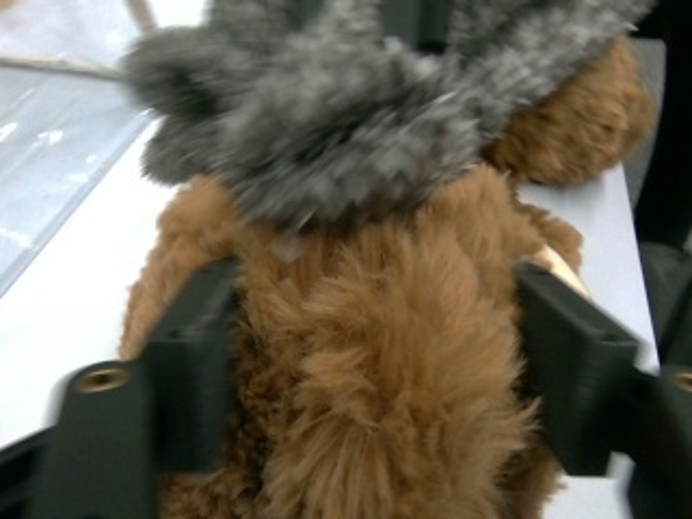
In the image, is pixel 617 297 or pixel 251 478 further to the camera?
pixel 617 297

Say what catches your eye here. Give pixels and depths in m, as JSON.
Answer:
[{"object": "grey garment", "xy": [355, 107], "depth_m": 0.084}]

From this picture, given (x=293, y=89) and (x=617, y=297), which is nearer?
(x=293, y=89)

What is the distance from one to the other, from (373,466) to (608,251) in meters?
0.206

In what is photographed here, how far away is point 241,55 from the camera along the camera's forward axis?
94 millimetres

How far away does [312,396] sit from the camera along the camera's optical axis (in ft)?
0.263

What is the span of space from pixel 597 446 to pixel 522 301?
28 mm

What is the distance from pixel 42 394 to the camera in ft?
0.641

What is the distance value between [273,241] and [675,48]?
0.418m

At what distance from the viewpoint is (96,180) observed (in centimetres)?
27.3

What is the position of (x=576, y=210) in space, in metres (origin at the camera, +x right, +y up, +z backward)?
(0.121, 0.026, -0.252)

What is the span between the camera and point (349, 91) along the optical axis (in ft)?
0.267

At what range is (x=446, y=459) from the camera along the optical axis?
77 mm

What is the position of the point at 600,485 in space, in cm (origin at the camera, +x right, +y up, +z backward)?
(9.2, -8.2, -17.2)

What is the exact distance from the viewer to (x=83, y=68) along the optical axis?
1.100 feet

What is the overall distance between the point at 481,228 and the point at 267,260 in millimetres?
45

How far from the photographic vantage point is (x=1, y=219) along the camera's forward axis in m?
0.256

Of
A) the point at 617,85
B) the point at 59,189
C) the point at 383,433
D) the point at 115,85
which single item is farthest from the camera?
the point at 115,85
